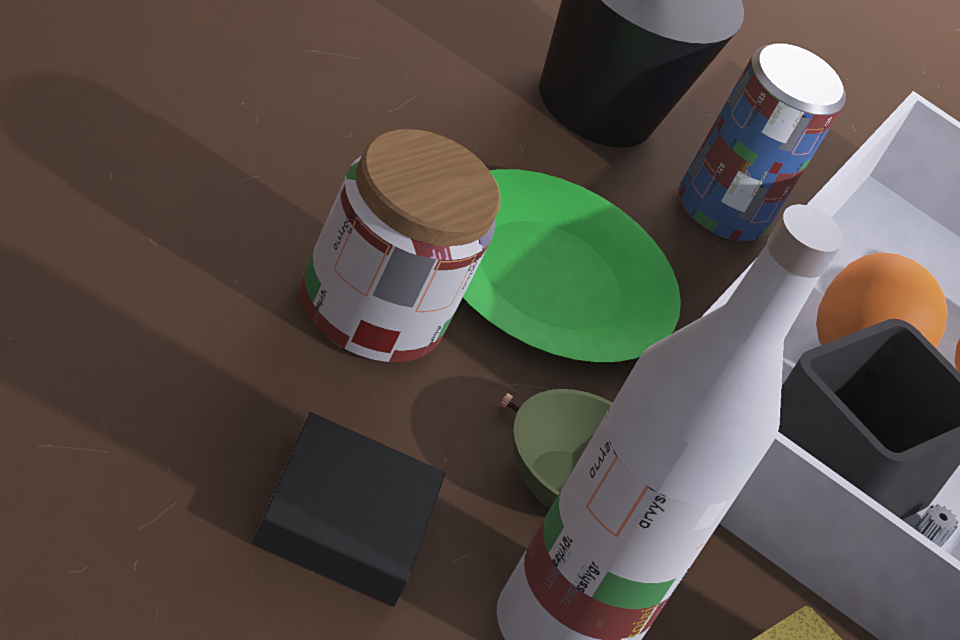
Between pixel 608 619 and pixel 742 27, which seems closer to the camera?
pixel 608 619

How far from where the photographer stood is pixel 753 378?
43.27 inches

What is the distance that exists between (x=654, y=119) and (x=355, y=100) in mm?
204

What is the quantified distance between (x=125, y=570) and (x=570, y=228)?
0.434 meters

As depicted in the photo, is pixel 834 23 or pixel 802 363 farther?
pixel 834 23

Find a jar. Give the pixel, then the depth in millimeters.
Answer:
[400,245], 1285 millimeters

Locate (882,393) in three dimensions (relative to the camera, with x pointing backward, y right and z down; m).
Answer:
(-1.443, 0.247, 0.045)

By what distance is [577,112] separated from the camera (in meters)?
1.562

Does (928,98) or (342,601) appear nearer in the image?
(342,601)

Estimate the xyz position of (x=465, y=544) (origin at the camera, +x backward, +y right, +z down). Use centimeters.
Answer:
(-127.3, -0.8, 12.1)

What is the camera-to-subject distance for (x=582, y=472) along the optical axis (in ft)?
3.835

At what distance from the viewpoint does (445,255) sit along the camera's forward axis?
4.238 feet

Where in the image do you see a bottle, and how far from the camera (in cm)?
[668,455], 111.7 cm

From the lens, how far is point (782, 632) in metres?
1.257

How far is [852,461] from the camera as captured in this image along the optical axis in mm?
1341

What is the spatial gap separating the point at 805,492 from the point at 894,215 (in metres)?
0.379

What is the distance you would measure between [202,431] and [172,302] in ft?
0.313

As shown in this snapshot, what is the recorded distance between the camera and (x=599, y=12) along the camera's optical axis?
150.3 cm

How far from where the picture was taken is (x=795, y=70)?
1496 mm
